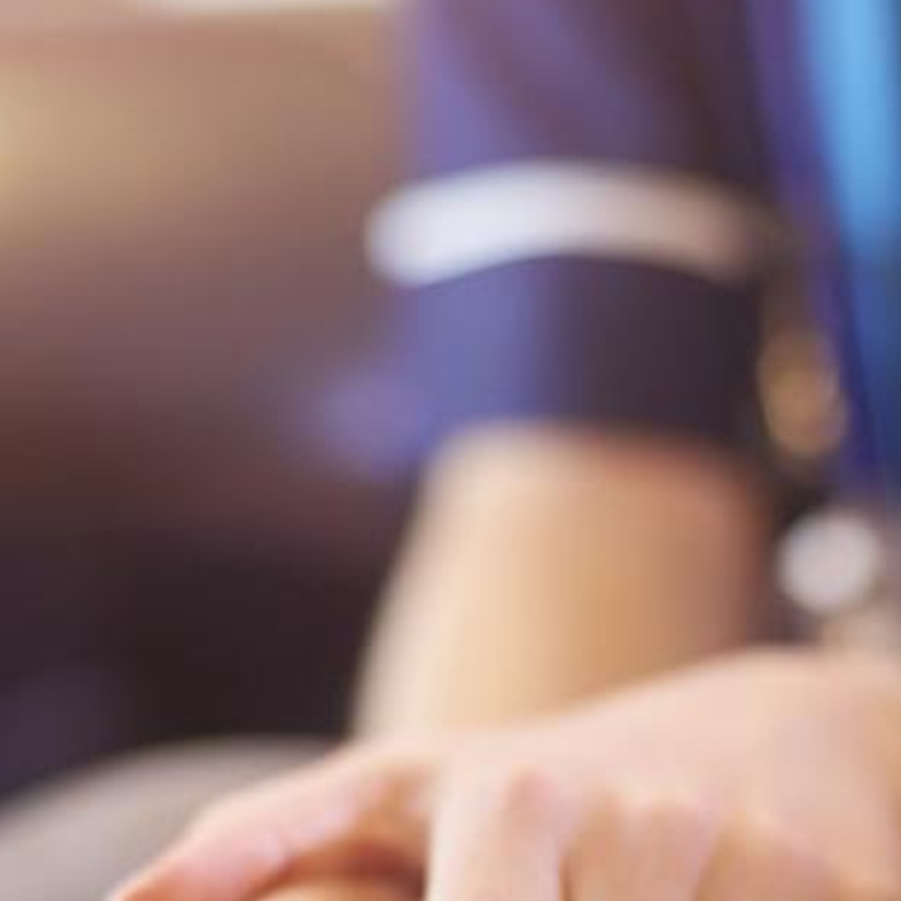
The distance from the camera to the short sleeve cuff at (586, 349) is 106.3 centimetres.
